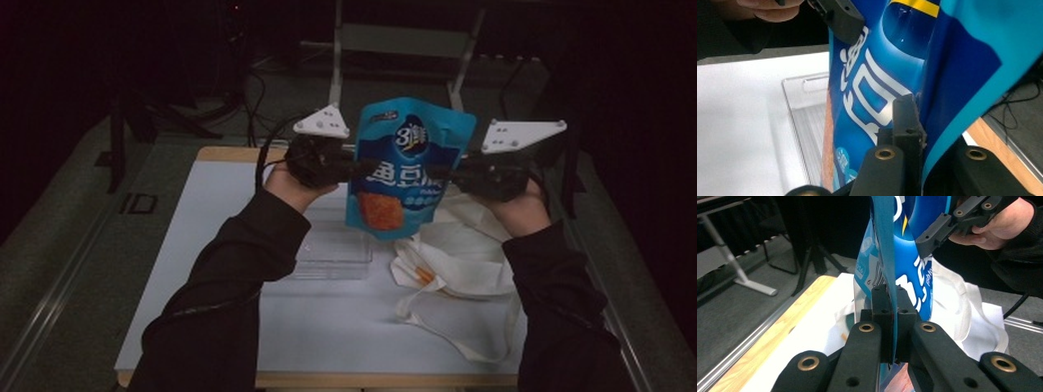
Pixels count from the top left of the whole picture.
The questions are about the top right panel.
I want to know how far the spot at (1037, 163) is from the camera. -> 122 centimetres
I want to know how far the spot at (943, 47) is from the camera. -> 7 centimetres
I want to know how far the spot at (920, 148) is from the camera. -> 8 centimetres
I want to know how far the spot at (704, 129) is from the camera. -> 45 centimetres
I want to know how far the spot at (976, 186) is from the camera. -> 6 centimetres
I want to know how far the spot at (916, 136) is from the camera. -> 8 centimetres
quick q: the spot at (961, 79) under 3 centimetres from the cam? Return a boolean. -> false
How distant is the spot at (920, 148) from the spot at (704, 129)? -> 49 centimetres
